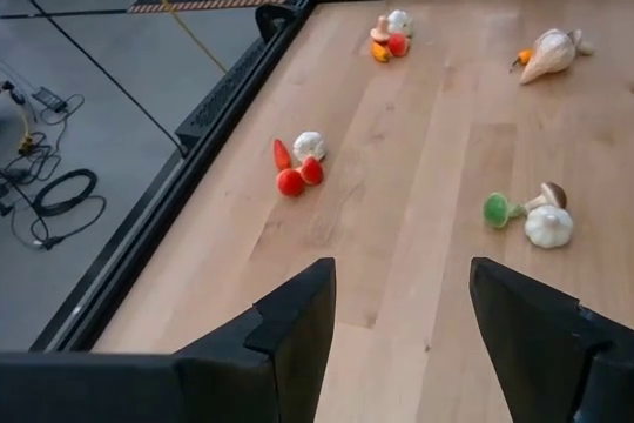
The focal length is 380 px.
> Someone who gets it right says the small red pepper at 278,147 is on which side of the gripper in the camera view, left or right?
Left
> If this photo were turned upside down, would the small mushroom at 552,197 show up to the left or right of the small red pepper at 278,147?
Left
